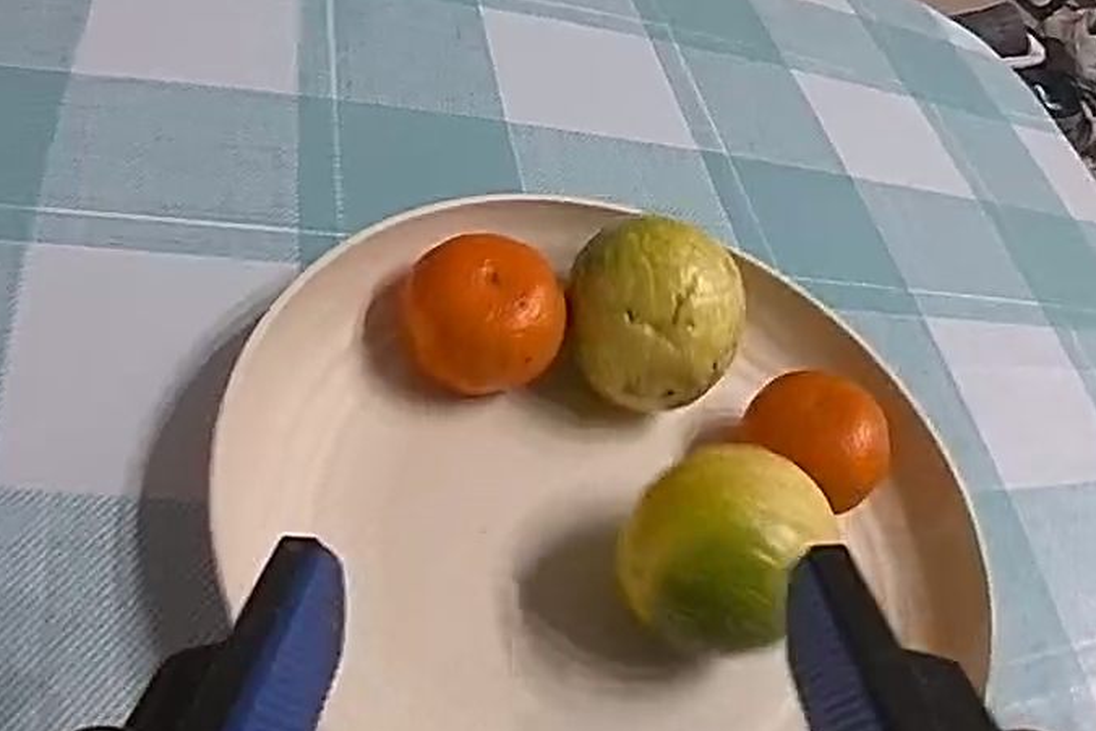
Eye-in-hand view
Which has the lower depth value, the orange @ x=477, y=300 or the big green-yellow fruit @ x=712, y=542?
Options: the big green-yellow fruit | the orange
the big green-yellow fruit
How wide is the orange @ x=477, y=300, for grasping purposes?
Options: 155 mm | 84 mm | 46 mm
46 mm
Let me check the distance from the orange @ x=477, y=300 to the big green-yellow fruit @ x=712, y=542.
Options: 94 mm | 187 mm
94 mm
